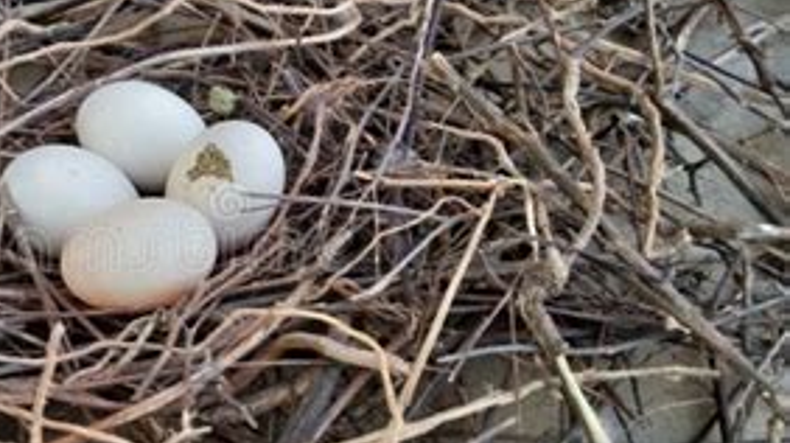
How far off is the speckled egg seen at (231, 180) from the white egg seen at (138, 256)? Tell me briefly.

About 3.8 centimeters, straight-line.

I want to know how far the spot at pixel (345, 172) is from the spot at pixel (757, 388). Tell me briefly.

About 12.4 centimeters.

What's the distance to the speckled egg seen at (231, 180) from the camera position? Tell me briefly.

Its depth is about 71.8 centimeters.

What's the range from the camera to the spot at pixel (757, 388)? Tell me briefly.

The depth is 68.7 centimeters.

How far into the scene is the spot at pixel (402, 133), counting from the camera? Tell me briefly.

It's roughly 74.1 centimeters from the lens.

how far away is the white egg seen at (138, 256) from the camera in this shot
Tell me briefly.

69.6 centimeters or so.

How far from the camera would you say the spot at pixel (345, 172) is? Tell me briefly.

It's 73.5 centimeters away.

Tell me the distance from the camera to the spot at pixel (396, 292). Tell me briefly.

It's roughly 71.1 centimeters from the lens.

